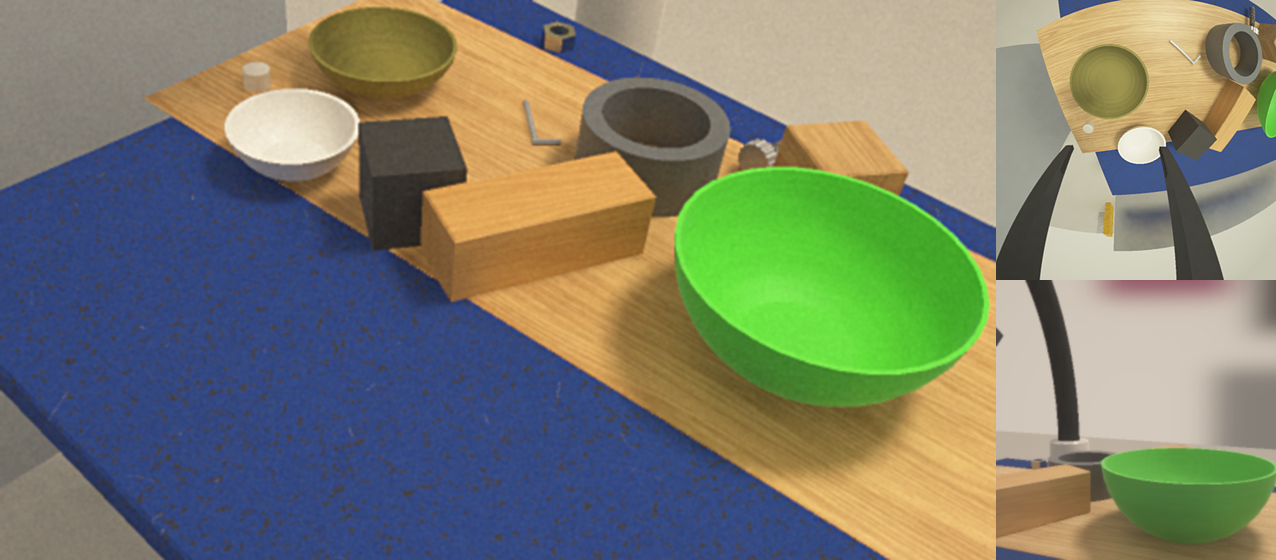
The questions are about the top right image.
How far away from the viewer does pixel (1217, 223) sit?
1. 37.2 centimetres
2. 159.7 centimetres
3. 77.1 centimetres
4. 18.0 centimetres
1
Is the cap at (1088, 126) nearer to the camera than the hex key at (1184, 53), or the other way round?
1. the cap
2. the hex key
2
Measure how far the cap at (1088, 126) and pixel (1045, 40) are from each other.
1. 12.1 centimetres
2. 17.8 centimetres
2
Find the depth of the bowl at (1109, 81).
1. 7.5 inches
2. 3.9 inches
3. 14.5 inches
1
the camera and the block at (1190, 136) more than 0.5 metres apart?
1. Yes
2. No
2
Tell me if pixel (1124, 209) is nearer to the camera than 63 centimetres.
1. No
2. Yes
2
